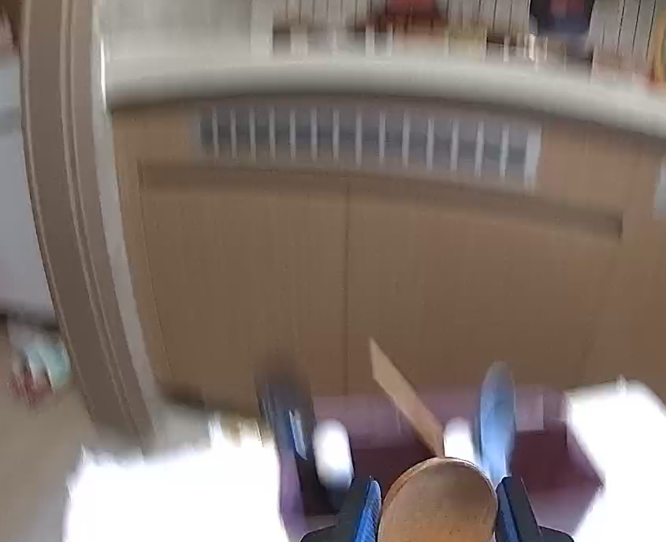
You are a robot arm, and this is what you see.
Estimate the distance between the camera and the spot at column 369, row 289. (in cm)
86.3 centimetres
Estimate the distance between the camera and the spot at column 600, row 308. (in cm)
72.8 centimetres
Estimate the distance between the camera and the spot at column 653, row 10. (in cm)
93.0 centimetres
Estimate the distance between the camera and the spot at column 345, row 204. (in cm)
81.5 centimetres
Estimate the distance between the camera and the spot at column 384, row 434. (in cm)
28.4 centimetres
Estimate the distance between the camera and the spot at column 259, row 450. (in cm)
40.1 centimetres
